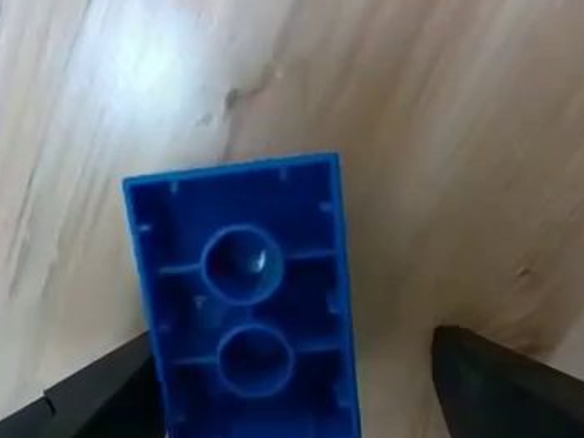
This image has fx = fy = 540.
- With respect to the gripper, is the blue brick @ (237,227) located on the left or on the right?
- The blue brick @ (237,227)? left.
